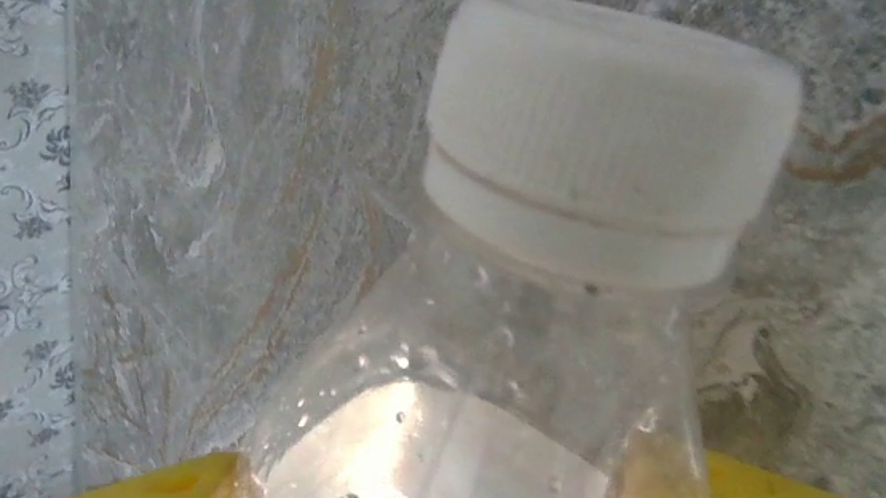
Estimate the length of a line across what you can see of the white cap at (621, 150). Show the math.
Physical span ≈ 4.8 cm
Opposite edges: (429, 100), (768, 189)
Span in the image = √((768 - 429)² + (189 - 100)²) = 350 px
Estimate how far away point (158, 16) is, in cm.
14.8
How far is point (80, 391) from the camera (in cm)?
24.1
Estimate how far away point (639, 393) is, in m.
0.086
